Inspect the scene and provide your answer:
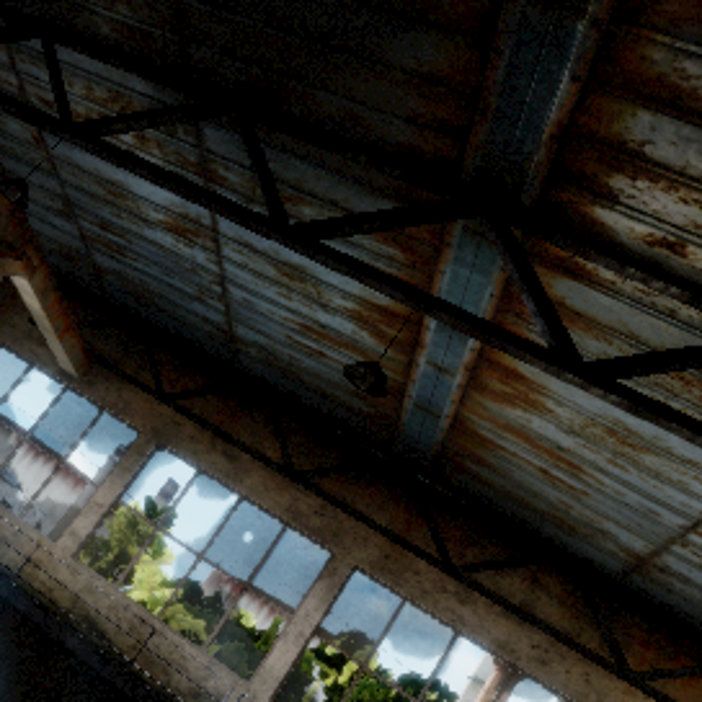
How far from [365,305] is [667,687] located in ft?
24.2

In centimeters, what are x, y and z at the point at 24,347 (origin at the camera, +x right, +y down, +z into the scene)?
(-652, -8, 1546)

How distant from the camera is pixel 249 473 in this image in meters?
14.5

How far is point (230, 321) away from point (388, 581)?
16.5 feet

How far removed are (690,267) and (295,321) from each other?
19.8 feet

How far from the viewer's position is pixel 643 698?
13.3 m

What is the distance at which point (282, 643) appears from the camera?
13.2 meters

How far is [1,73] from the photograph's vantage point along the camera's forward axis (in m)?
11.2

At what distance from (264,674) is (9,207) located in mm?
8178

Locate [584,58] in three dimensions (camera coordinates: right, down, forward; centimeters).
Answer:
(167, -222, 702)

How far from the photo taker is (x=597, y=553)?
13.7 meters

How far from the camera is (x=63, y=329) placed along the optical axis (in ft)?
45.0

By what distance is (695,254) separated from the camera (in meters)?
8.02

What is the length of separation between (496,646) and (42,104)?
10.7 m

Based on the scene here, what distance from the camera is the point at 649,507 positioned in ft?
38.7

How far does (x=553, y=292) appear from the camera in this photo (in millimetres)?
9390

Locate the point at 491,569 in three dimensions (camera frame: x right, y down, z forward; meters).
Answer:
(2.09, 3.54, 13.95)

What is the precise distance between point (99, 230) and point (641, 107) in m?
9.28
